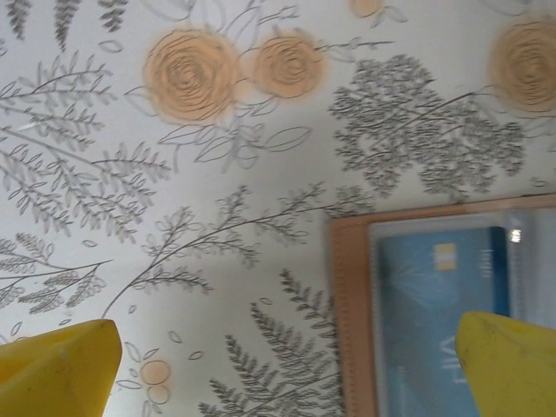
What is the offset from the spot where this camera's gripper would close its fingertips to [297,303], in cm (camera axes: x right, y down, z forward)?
(0.5, 0.7, 5.4)

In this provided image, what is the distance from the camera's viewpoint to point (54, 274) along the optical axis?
0.479 feet

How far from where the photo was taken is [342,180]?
0.15 m

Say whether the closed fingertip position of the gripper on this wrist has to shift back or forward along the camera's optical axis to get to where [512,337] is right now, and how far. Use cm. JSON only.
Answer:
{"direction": "back", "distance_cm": 2.0}

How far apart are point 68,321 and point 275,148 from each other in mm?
118

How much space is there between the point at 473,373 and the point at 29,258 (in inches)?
6.73

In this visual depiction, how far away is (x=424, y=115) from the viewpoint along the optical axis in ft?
0.47

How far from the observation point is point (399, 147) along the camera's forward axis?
14.5 centimetres

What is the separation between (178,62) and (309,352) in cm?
13.7

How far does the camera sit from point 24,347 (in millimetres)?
75

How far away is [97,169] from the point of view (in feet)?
0.47

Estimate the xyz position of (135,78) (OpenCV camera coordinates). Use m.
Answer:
(-0.062, -0.056, 0.143)

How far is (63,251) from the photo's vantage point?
0.478 ft

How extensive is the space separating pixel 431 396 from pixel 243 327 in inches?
3.49

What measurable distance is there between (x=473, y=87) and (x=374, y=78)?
43 millimetres

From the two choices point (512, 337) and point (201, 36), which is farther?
point (201, 36)

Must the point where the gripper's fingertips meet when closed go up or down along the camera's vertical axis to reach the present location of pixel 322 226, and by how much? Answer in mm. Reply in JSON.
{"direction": "up", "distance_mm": 27}

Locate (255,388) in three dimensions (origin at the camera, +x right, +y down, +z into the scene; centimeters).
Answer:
(-1.1, 7.9, 14.9)

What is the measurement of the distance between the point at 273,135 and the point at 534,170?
11.5cm

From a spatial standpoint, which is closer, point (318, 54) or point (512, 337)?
point (512, 337)

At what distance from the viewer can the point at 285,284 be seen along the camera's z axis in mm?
147

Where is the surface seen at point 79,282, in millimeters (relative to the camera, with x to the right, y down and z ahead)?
(-88, 32, 146)

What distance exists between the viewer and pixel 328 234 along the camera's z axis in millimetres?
146

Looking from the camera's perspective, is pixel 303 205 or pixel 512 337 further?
pixel 303 205

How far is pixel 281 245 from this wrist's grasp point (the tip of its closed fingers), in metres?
0.06
